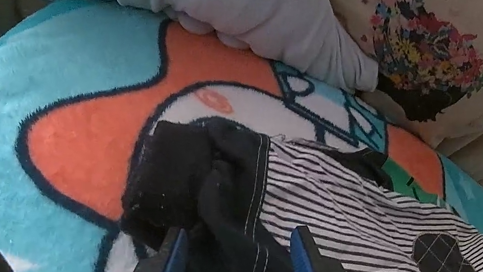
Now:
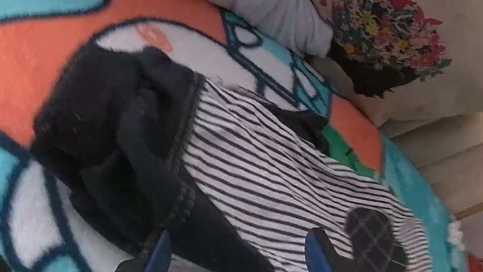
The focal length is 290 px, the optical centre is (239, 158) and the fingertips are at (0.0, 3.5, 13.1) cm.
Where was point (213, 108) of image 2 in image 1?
[280, 166]
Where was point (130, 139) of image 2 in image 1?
[211, 209]
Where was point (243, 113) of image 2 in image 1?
[308, 165]
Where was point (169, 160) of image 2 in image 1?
[248, 221]
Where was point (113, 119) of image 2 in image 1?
[194, 193]
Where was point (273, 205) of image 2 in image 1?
[344, 247]
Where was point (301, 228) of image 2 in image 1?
[371, 265]
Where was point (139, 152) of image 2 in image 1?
[220, 220]
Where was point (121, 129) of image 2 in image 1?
[202, 201]
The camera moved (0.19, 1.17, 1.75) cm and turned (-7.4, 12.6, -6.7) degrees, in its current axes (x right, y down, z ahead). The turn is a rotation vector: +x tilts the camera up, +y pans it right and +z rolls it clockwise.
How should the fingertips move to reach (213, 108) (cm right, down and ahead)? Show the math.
In image 1: (280, 166)
Lens distortion: small
Corrected for the turn = (280, 166) rotated by (7.4, -12.6, 6.7) degrees = (217, 129)
Parallax in y = 129 - 108 = 21 px
Pixels from centre = 129 - 158 = -29 px
Depth = (focal length · move down - pixels from centre · move ahead) / parallax = (290 · 1.17 - (-29) · 1.75) / 21 = (339.3 - (-50.75)) / 21 = 390.05 / 21 = 18.6 cm
Right of the camera = (x - centre x) · depth / focal length = (213 - 239) · 18.6 / 290 = -1.7 cm
Down from the camera = (y - centre y) · depth / focal length = (108 - 158) · 18.6 / 290 = -3.2 cm
From the fingertips = (right, down, depth) - fingertips = (-1.7, -3.2, 18.6) - (0.0, 3.5, 13.1) = (-1.7, -6.7, 5.5) cm
Between the fingers? no
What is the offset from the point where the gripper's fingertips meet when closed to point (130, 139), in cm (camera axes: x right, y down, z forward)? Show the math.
In image 1: (211, 209)
Lens distortion: small
Corrected for the turn = (211, 209) rotated by (7.4, -12.6, 6.7) degrees = (141, 165)
Parallax in y = 165 - 139 = 26 px
Pixels from centre = 165 - 158 = 7 px
Depth = (focal length · move down - pixels from centre · move ahead) / parallax = (290 · 1.17 - 7 · 1.75) / 26 = (339.3 - 12.25) / 26 = 327.05 / 26 = 12.6 cm
Right of the camera ≈ -5.0 cm
Down from the camera ≈ -0.9 cm
From the fingertips = (right, down, depth) - fingertips = (-5.0, -0.9, 12.6) - (0.0, 3.5, 13.1) = (-5.0, -4.4, -0.5) cm
Between the fingers? no
